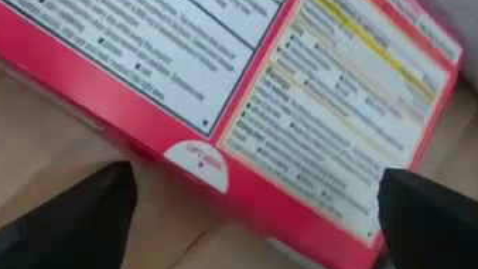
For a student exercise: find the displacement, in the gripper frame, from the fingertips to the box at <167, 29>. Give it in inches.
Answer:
left by 0.8, up by 1.5, back by 0.0
